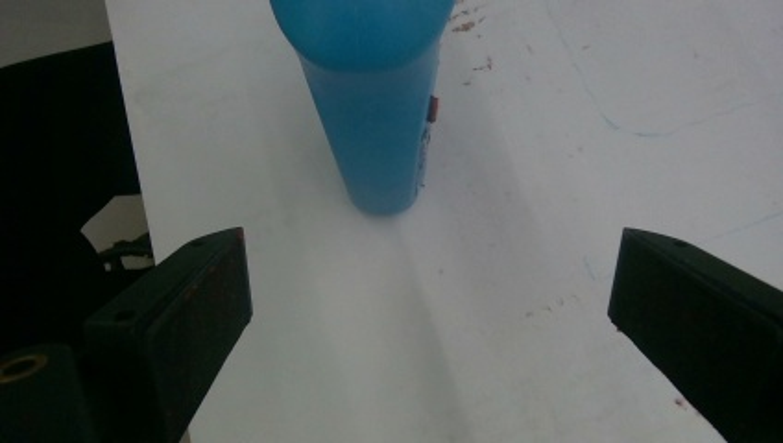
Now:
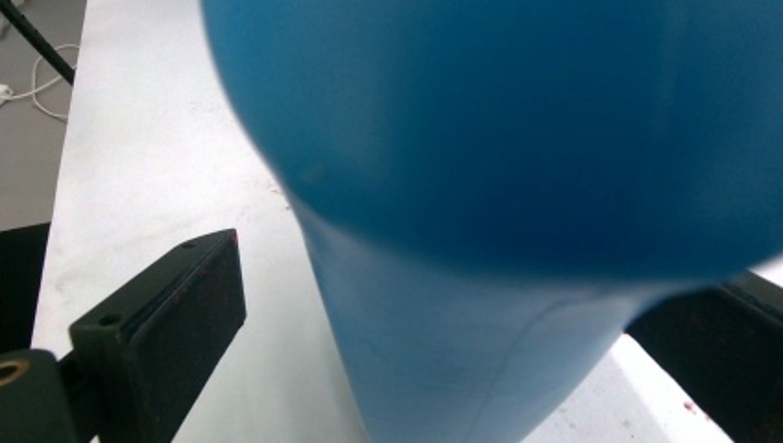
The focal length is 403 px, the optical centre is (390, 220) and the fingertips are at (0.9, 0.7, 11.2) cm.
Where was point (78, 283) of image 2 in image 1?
[149, 98]
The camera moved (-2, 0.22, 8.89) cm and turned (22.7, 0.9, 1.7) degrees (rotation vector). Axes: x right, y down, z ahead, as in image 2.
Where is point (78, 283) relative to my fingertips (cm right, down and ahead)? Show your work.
In image 1: (149, 98)
Lens distortion: small
With the camera's turn undone = (149, 98) rotated by (-22.7, -0.9, -1.7) degrees = (148, 268)
Disparity in x = 148 - 78 = 70 px
Pixels from centre = 148 - 390 = -242 px
Depth = (focal length * move right - pixels from centre * move ahead) / disparity = (403 * (-2) - (-242) * 8.89) / 70 = (-806 - (-2151.38)) / 70 = 1345.38 / 70 = 19.2 cm
Right of the camera: about -15.1 cm
Down from the camera: about 3.0 cm
From the fingertips = (right, down, depth) - fingertips = (-15.1, 3.0, 19.2) - (0.9, 0.7, 11.2) = (-16.0, 2.3, 8.0) cm
Would closing now pinch that exact spot? no
